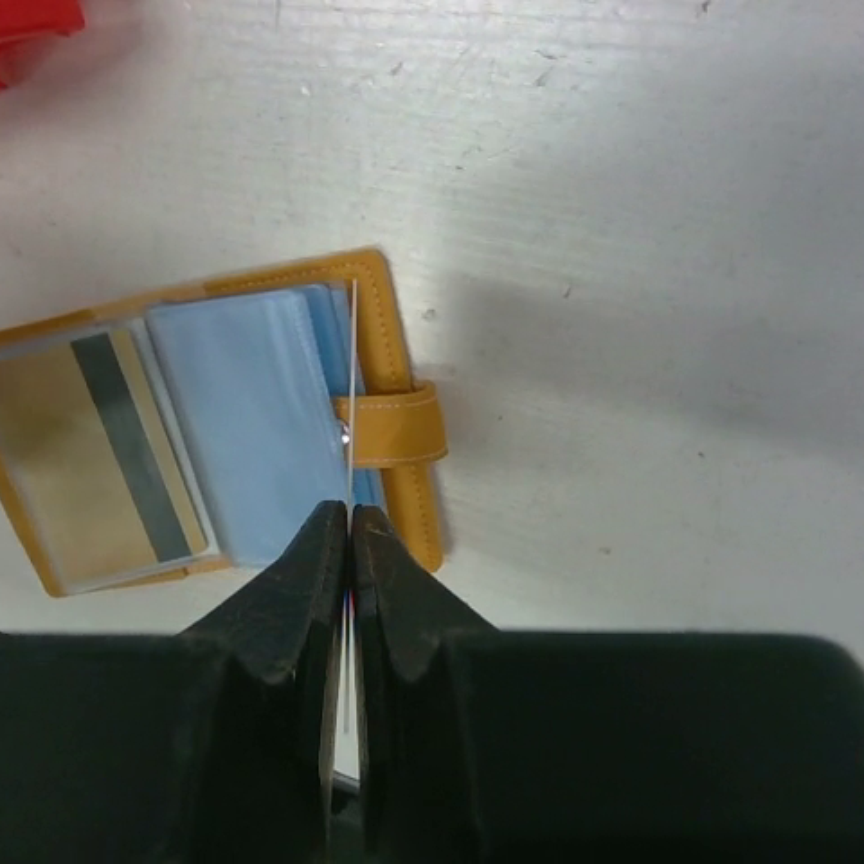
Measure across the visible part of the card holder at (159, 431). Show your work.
Actual size ≈ 10.0 cm
Edge pixels: (167, 288), (222, 565)
Size in the image = √((222 − 167)² + (565 − 288)²) = 282 px
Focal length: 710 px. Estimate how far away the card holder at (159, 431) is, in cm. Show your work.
Depth = focal length × actual size ÷ size in the image = 710 × 10.0 ÷ 282 = 25.2 cm
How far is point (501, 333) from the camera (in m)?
0.198
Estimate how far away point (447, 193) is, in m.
0.187
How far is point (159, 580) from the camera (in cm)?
26.0
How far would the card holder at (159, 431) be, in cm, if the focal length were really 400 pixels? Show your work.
Depth = focal length × actual size ÷ size in the image = 400 × 10.0 ÷ 282 = 14.2 cm
